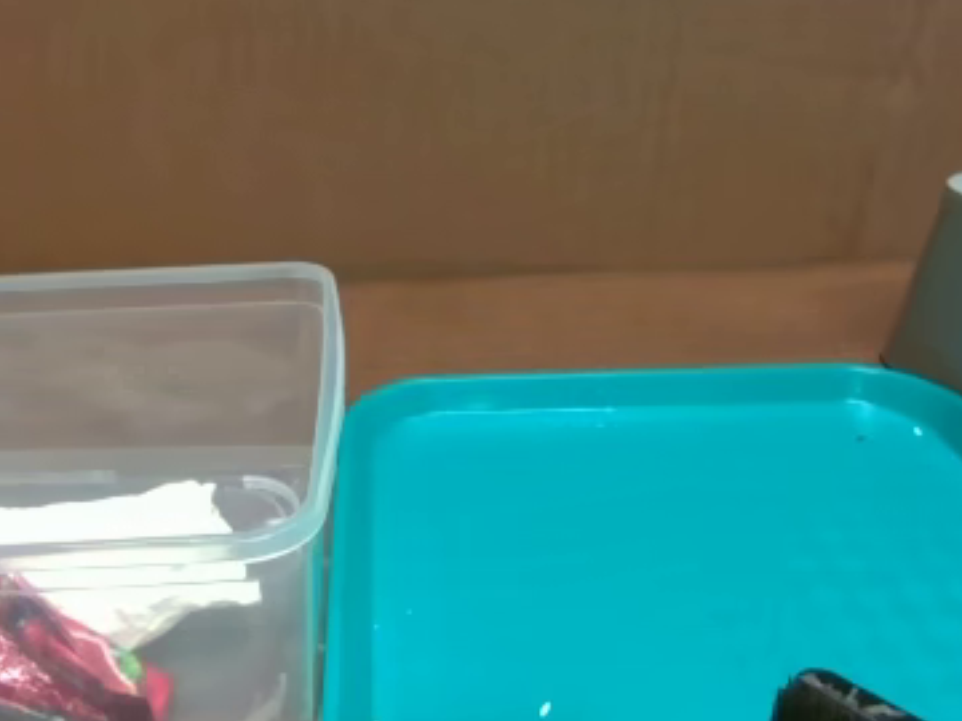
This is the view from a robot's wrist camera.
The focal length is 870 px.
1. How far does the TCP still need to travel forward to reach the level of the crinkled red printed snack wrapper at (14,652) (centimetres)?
12.9 centimetres
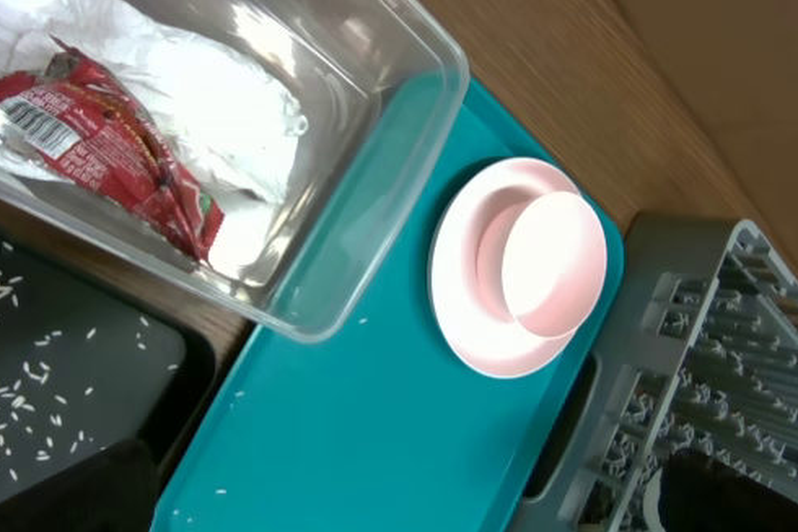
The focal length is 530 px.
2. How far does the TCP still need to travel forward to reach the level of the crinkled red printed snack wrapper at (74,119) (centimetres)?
18.2 centimetres
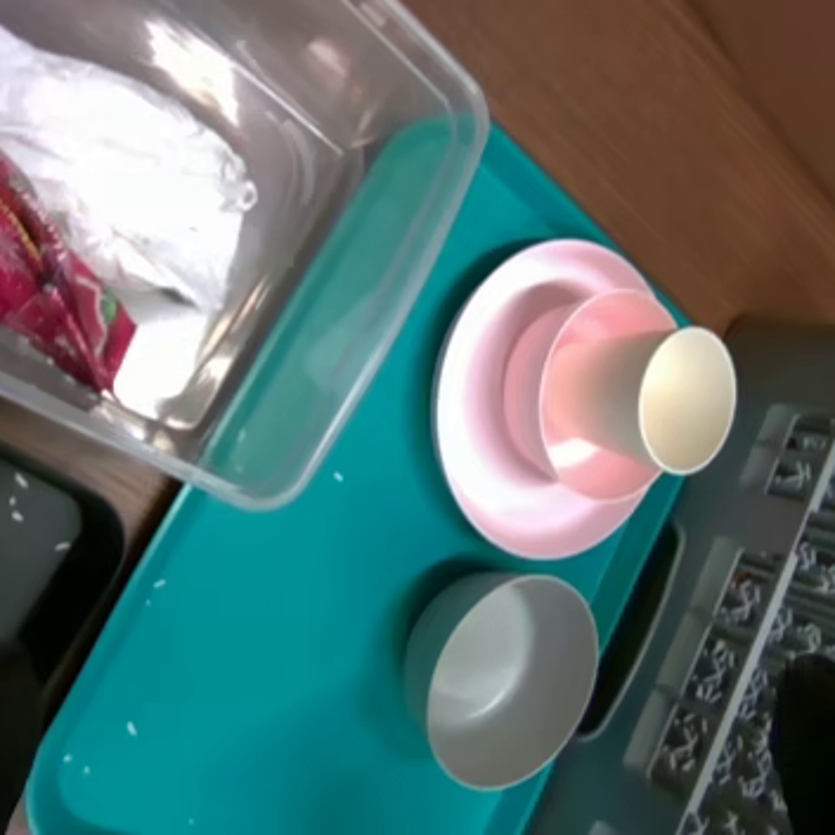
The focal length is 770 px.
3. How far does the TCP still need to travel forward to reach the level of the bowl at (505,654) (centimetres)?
28.8 centimetres
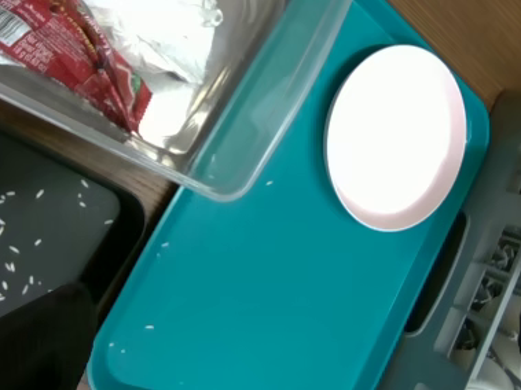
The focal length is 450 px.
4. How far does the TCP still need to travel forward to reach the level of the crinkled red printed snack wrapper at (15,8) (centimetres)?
17.9 centimetres
